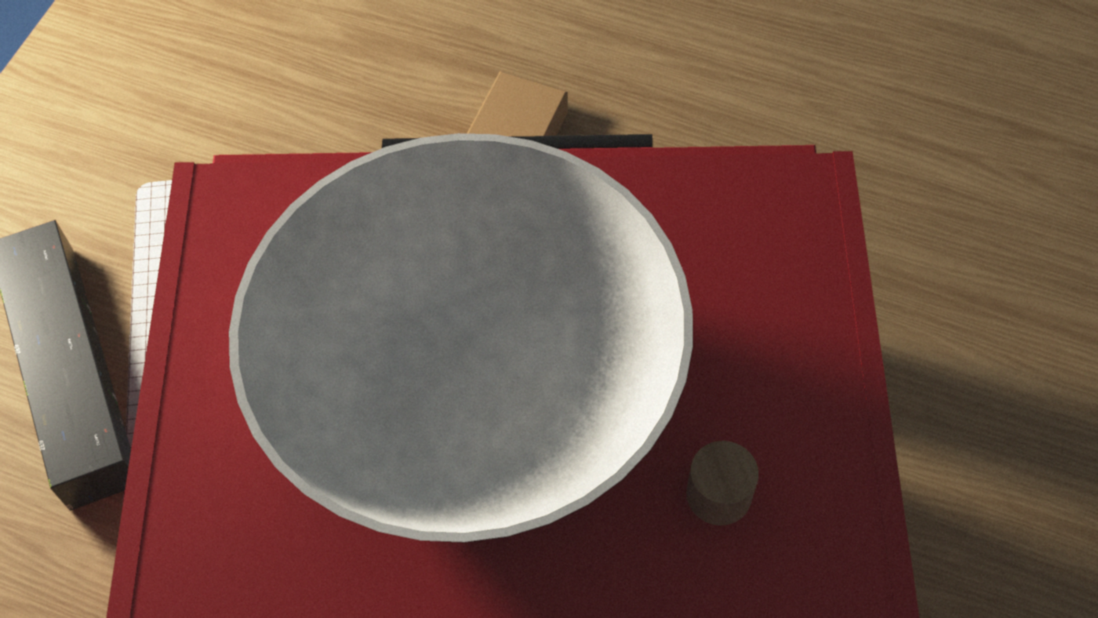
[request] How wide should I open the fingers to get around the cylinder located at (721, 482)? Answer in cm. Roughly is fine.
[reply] 2 cm
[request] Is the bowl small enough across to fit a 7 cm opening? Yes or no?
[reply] no
